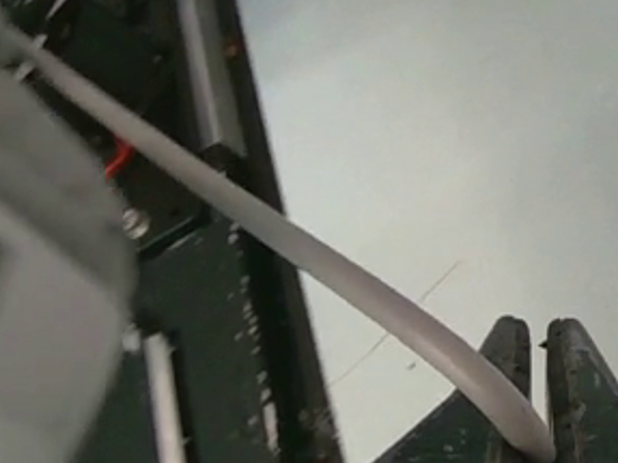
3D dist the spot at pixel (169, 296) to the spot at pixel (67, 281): 0.359 m
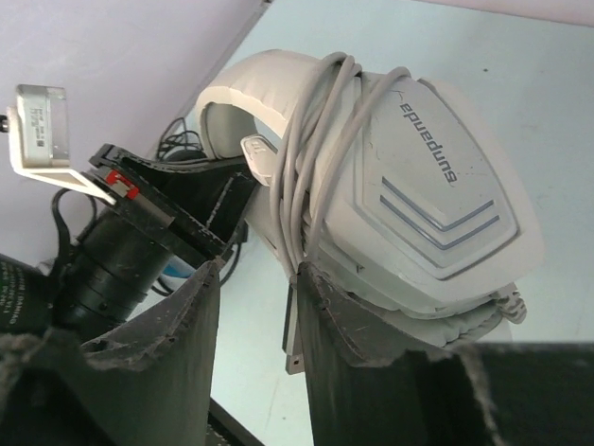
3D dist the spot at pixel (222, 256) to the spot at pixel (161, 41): 0.603 m
